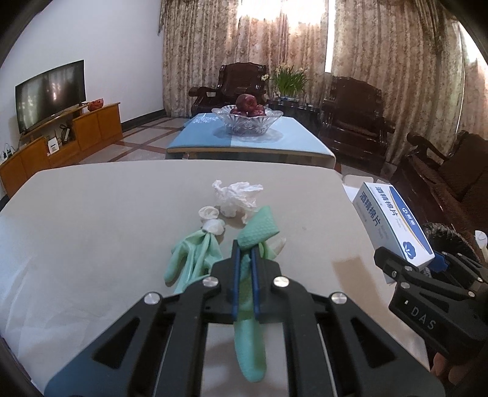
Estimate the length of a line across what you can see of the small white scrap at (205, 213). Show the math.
Actual size ≈ 3.1 cm
Edges: (199, 215), (218, 210)
Apparent size = √((218 − 199)² + (215 − 210)²) = 20 px
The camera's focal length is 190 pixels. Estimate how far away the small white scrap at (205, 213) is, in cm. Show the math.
Distance from the camera = focal length × actual size ÷ apparent size = 190 × 3.1 ÷ 20 = 29.4 cm
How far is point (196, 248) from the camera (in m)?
0.230
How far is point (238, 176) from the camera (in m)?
0.426
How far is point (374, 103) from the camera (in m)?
1.773
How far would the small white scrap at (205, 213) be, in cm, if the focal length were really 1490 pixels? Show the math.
Distance from the camera = focal length × actual size ÷ apparent size = 1490 × 3.1 ÷ 20 = 230.9 cm
